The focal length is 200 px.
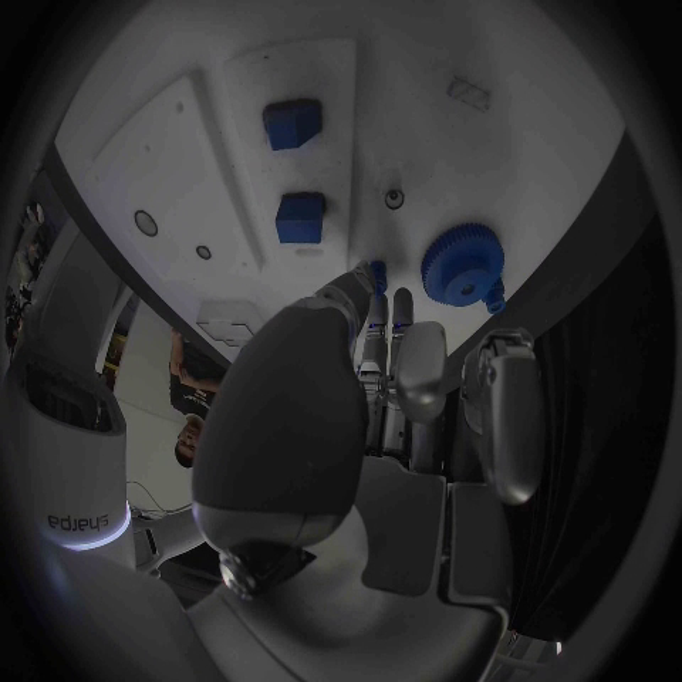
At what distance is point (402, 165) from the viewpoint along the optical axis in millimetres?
76

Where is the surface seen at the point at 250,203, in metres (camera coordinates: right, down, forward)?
(-0.056, -0.066, 0.096)

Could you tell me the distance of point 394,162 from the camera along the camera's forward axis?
7.6cm

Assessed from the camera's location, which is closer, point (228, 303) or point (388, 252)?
point (388, 252)

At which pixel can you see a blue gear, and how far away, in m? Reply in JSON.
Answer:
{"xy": [462, 264], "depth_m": 0.098}

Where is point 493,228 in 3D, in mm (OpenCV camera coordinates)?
(94, -57, 91)

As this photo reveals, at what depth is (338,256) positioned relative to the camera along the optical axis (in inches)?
4.80

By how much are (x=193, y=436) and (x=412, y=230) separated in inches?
60.25

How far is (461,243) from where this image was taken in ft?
0.308

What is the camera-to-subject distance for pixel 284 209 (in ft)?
0.273

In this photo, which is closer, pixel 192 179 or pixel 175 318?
pixel 192 179

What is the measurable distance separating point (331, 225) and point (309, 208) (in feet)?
0.067

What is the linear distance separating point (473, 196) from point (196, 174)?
0.492 feet

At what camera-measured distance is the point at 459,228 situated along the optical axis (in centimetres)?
9.5

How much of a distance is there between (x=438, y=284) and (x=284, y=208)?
0.338 feet

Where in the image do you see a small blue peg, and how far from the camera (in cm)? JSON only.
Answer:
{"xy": [375, 269], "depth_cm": 12.7}

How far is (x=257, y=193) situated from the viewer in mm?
84

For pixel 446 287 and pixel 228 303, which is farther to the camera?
pixel 228 303

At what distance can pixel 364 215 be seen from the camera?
0.101 m
